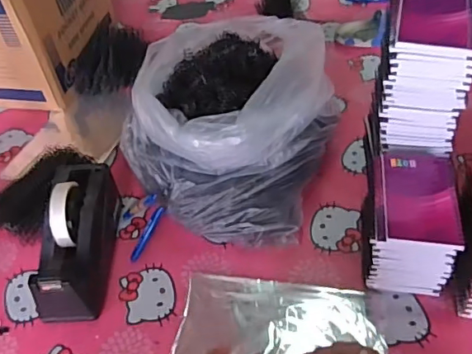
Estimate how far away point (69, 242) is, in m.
0.648
